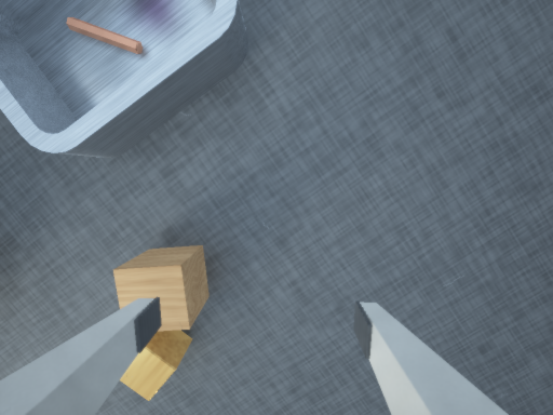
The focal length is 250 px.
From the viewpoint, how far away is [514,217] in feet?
0.430

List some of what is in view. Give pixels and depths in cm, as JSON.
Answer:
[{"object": "tray", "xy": [91, 68], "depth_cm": 12.3}, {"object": "block", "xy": [166, 282], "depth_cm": 10.9}]

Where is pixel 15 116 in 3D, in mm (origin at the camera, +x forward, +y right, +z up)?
(99, -104, 36)

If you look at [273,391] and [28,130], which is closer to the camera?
[28,130]

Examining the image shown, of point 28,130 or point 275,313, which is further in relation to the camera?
point 275,313

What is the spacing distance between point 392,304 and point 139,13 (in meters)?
0.197

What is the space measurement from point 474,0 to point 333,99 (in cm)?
7.9

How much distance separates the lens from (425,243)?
13.4 cm

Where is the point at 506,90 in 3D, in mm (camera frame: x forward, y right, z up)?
(123, 113, 58)

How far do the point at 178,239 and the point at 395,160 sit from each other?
12.3cm

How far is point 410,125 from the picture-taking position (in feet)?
0.414

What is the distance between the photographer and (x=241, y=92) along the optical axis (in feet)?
0.413

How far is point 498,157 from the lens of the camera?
0.127 meters

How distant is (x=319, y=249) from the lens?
136 mm

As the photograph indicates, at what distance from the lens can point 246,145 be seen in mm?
129

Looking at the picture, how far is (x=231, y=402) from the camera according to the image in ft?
0.492

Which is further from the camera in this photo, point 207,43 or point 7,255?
point 7,255

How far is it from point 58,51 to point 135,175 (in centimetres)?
6.8
